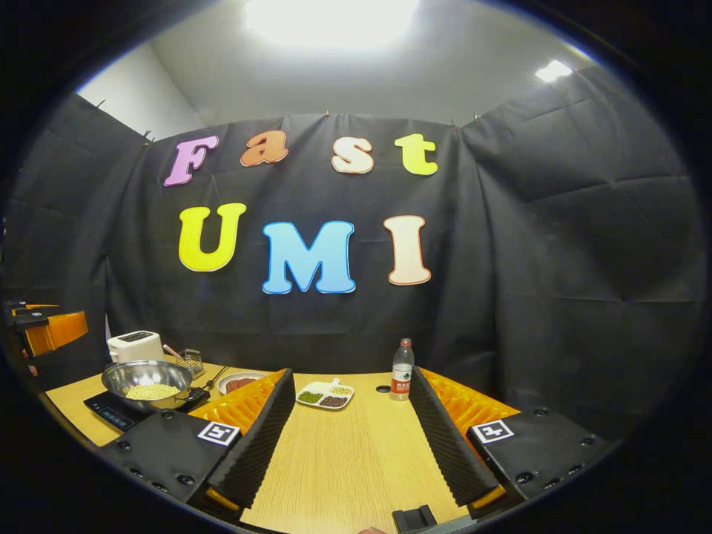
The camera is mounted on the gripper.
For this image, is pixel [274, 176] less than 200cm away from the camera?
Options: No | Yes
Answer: Yes
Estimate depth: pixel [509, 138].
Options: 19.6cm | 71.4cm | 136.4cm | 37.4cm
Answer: 71.4cm
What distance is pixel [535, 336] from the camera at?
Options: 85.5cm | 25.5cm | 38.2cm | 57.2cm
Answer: 57.2cm
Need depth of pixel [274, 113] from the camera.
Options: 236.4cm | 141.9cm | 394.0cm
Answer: 141.9cm
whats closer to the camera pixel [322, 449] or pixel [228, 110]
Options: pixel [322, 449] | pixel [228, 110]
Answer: pixel [322, 449]
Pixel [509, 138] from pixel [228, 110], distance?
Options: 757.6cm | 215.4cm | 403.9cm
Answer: 215.4cm
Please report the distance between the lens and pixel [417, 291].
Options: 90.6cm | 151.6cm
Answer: 90.6cm
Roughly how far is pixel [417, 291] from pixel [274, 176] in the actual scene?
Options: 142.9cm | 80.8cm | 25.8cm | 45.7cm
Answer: 80.8cm
